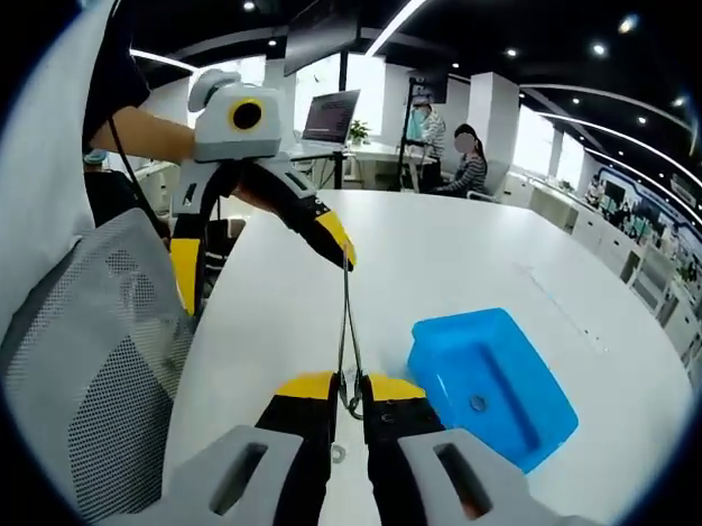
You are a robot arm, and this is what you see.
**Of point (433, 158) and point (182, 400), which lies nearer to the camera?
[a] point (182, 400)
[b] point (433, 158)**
[a]

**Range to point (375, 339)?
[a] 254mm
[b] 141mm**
[a]

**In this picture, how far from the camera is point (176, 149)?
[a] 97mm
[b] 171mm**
[b]

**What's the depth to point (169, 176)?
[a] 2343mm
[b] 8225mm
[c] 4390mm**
[a]

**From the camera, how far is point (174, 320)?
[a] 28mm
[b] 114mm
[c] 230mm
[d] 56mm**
[c]

